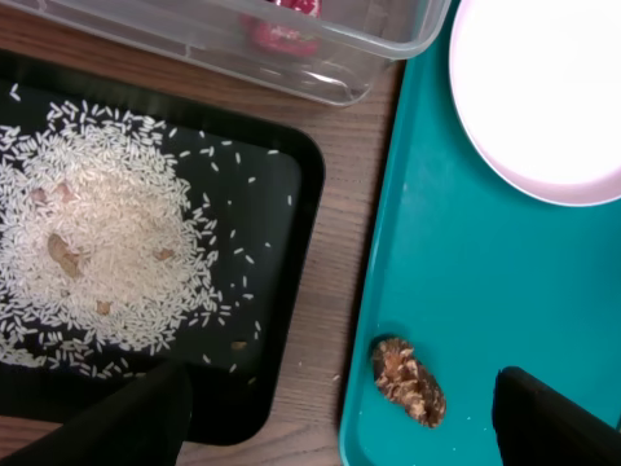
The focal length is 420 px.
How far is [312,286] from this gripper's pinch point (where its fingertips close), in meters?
0.19

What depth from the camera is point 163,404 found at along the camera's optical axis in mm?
84

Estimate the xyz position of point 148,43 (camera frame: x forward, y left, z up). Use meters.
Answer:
(0.260, 0.097, 0.114)

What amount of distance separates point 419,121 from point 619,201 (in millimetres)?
166

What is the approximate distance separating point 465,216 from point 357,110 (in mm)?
104

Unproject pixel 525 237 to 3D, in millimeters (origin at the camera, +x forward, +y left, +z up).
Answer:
(291, -156, -3)

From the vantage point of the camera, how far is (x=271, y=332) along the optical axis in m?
0.28

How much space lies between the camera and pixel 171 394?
3.48 inches

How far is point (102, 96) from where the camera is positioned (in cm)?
25.9

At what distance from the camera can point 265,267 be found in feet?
0.91

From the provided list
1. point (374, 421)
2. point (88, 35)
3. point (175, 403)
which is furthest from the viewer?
point (374, 421)

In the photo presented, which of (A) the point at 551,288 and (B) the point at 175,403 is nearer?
(B) the point at 175,403

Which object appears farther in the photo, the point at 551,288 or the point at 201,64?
the point at 551,288

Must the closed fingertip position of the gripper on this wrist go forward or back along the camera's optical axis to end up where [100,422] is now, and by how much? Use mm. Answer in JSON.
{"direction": "back", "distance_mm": 28}

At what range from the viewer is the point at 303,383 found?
28.6 centimetres

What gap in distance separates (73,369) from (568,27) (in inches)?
15.83

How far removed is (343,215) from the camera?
0.925ft

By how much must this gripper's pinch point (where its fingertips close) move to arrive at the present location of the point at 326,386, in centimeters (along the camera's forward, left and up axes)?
(19.2, -0.5, -7.1)

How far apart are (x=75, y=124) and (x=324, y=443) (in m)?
0.26

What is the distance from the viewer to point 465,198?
0.29 metres

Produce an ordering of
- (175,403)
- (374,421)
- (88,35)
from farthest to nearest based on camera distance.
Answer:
1. (374,421)
2. (88,35)
3. (175,403)

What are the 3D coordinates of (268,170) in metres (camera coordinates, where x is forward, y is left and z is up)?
(0.273, 0.026, 0.040)

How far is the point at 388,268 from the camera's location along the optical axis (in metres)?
0.28

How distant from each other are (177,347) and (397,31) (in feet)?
0.81

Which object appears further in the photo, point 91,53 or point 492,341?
point 492,341

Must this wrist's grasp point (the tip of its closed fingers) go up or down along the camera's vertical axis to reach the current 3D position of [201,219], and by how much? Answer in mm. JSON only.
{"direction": "up", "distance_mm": 43}

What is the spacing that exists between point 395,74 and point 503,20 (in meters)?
0.09
